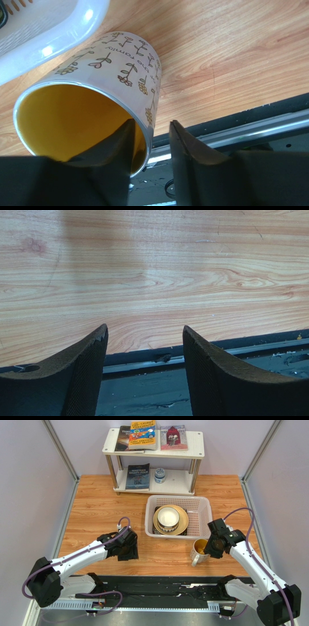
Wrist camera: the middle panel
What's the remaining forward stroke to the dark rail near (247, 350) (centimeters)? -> 5.1 centimeters
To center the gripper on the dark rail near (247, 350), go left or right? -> Right
